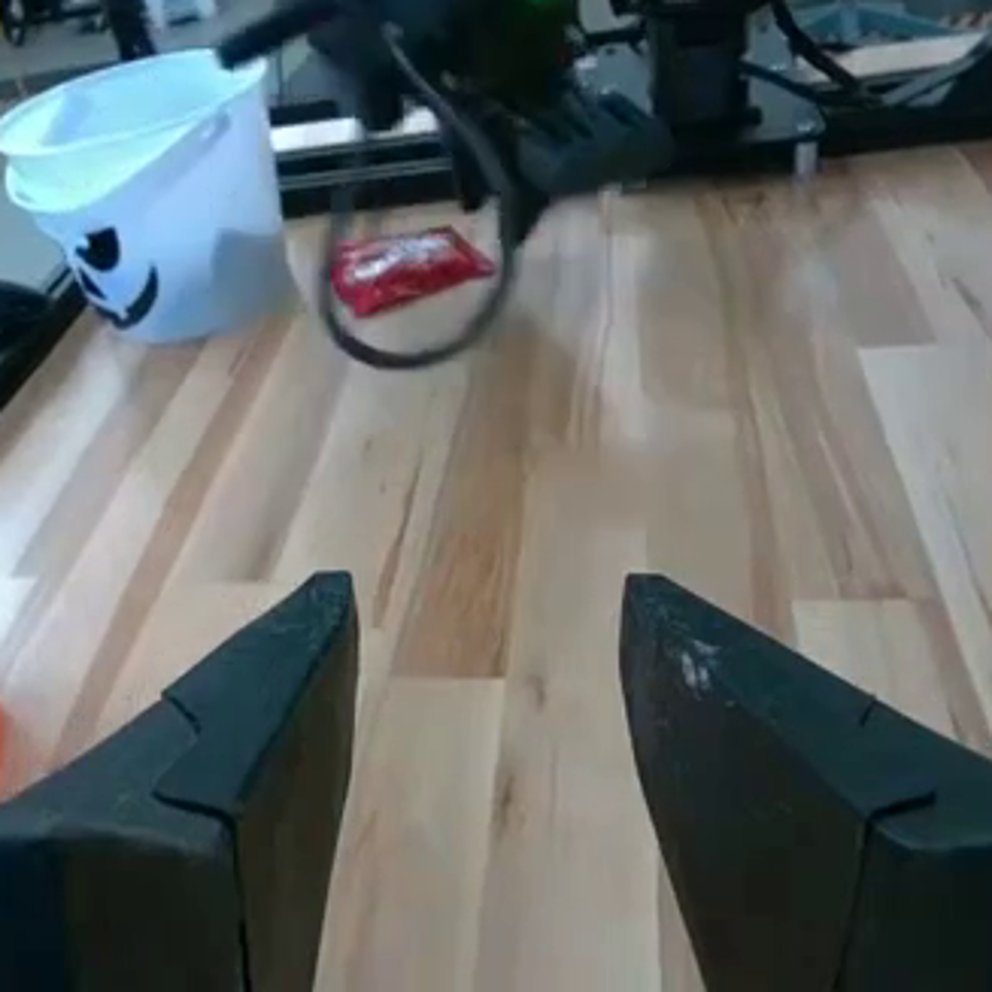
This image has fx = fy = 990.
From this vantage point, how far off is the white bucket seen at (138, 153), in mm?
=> Around 456 millimeters
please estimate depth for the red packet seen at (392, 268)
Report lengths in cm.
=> Around 52.9 centimeters
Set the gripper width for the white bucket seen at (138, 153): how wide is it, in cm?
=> Around 11.8 centimeters
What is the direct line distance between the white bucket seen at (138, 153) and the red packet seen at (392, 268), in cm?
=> Around 14.4 centimeters
